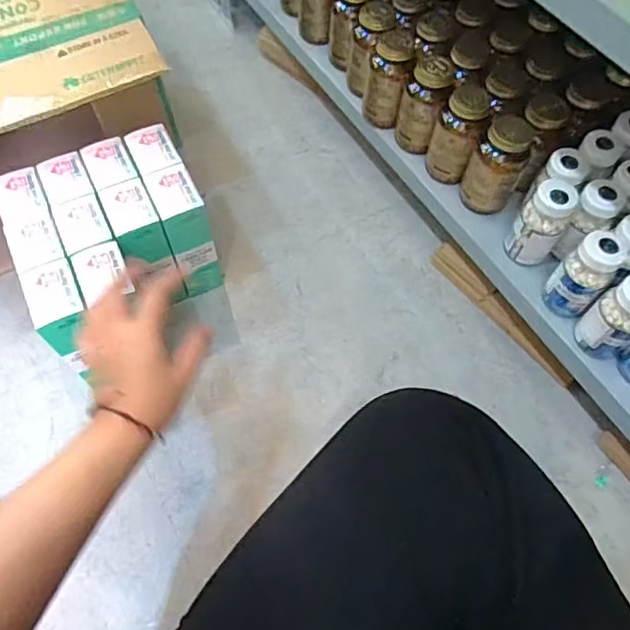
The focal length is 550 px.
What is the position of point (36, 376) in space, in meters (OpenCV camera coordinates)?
(-0.359, 0.079, 0.709)

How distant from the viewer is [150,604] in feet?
1.913

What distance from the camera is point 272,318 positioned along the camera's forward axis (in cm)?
74.4

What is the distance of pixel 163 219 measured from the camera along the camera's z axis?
2.023 ft

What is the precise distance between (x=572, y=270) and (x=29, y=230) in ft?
1.893

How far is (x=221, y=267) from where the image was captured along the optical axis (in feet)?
2.559

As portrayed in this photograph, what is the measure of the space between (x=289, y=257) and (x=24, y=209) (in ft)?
1.120

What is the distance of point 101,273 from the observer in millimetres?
579

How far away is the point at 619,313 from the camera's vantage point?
52.9 cm

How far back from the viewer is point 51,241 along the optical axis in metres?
0.597

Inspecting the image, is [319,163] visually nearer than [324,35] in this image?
No

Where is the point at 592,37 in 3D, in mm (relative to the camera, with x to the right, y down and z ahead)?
(204, -205, 405)

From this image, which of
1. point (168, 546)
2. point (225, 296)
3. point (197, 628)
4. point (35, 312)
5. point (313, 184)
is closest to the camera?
point (197, 628)

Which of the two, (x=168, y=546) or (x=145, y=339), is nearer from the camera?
(x=145, y=339)

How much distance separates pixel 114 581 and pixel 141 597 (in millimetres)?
36

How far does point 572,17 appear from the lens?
0.414 metres

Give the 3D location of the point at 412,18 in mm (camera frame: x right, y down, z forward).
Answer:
(128, -390, 725)

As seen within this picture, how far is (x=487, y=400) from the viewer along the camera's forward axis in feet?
2.242

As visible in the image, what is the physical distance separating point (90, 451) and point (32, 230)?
321mm

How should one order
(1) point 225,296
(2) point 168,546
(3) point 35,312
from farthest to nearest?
(1) point 225,296
(2) point 168,546
(3) point 35,312

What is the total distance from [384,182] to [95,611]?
0.678 meters

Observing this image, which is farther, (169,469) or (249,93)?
(249,93)

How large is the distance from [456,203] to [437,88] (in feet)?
0.452
